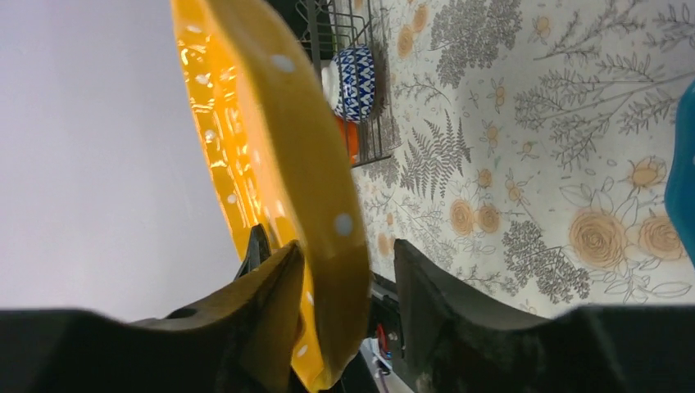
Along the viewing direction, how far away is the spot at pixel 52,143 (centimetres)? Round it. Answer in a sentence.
Along the camera's viewing axis, the spot at pixel 52,143 is 71 centimetres out.
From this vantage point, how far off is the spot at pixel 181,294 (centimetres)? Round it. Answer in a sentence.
The spot at pixel 181,294 lies at roughly 80 centimetres from the camera.
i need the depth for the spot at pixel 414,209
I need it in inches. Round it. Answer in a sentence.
The range from the camera to the spot at pixel 414,209 is 19 inches.
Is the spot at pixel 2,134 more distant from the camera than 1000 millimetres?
no
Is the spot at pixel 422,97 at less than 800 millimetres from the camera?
yes
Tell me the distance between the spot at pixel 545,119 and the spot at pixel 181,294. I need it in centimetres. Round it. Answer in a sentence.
The real-world distance between the spot at pixel 545,119 and the spot at pixel 181,294 is approximately 80 centimetres.
